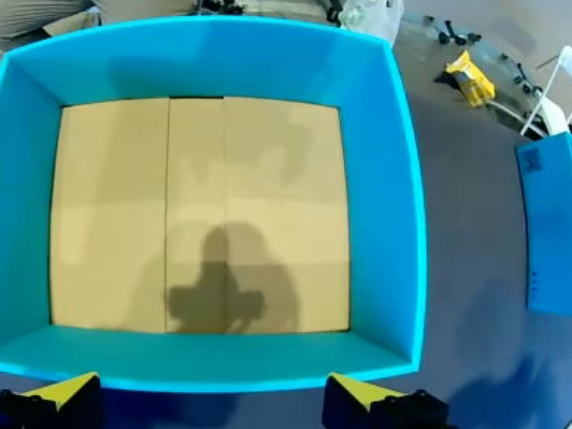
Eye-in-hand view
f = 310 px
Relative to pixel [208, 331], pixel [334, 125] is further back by 7.3cm.
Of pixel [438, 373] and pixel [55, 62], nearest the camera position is pixel [55, 62].
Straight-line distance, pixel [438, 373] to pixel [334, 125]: 37.8cm.
